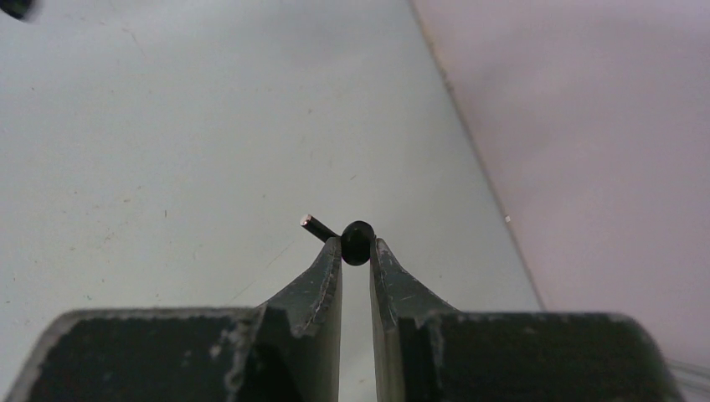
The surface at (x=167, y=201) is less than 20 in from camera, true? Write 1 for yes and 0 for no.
1
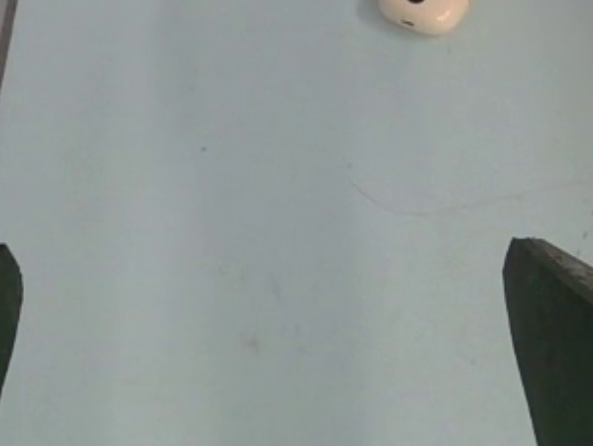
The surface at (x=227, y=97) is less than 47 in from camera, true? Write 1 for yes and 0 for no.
1
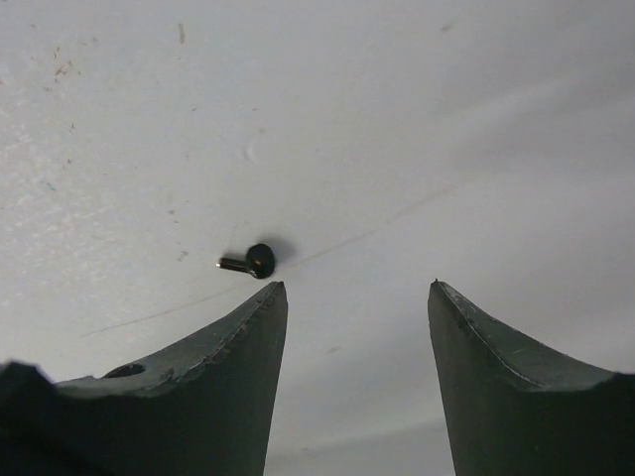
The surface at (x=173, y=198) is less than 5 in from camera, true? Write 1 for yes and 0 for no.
0
